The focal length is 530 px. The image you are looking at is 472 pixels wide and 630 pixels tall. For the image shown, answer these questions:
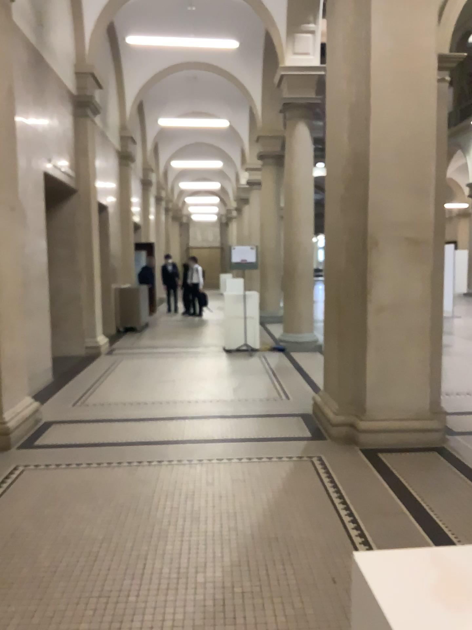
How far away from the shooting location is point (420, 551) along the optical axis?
37.9 inches

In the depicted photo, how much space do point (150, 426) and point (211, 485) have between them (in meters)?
1.37

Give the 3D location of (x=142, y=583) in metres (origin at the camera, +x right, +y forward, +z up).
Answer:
(-0.44, 2.53, -1.32)

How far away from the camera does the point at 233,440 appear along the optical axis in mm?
4504

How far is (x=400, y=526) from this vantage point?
3064 mm

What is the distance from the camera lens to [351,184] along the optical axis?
14.7 feet

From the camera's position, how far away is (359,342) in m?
4.56

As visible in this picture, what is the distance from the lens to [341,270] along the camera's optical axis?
4590 millimetres

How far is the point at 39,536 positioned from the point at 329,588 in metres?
1.63

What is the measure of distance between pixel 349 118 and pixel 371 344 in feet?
6.23

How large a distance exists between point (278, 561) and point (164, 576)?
58 centimetres

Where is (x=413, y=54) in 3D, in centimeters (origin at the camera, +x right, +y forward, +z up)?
(141, 419, 202)

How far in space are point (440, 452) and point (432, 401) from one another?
0.52 m

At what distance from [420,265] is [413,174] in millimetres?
744

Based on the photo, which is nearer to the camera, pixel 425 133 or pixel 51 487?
pixel 51 487

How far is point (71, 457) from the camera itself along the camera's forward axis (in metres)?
4.13

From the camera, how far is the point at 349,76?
172 inches

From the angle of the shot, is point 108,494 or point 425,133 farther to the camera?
point 425,133

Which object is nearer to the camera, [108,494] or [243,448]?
[108,494]

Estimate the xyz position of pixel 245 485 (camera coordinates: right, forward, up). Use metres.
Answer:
(0.07, 3.63, -1.22)

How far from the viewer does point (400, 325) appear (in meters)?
4.36
